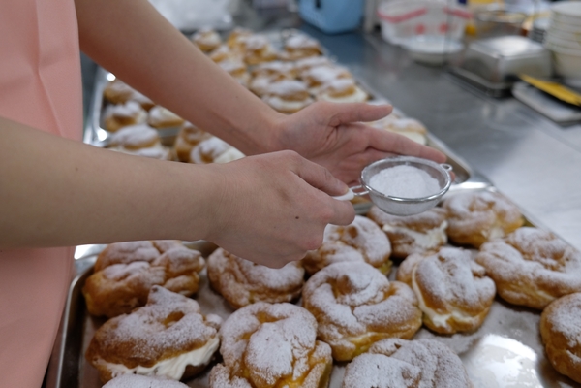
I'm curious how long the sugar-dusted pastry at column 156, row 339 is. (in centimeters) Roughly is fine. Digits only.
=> 9
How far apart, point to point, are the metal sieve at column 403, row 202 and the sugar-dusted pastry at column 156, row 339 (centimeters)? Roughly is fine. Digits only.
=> 20
